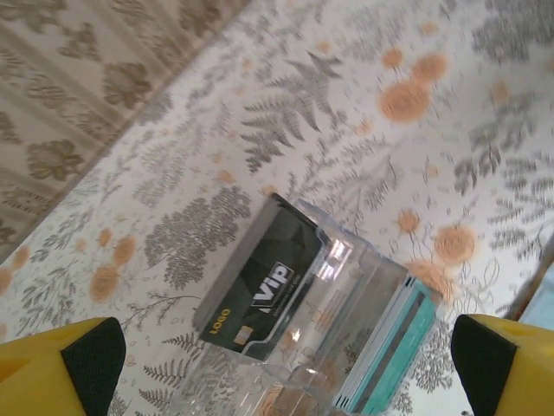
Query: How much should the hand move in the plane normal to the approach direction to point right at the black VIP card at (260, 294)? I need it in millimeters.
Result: You'd move 14 millimeters left and 58 millimeters down.
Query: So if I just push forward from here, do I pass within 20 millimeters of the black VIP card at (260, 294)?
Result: No
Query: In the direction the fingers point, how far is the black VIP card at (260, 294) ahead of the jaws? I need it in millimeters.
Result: 84 millimeters in the pointing direction.
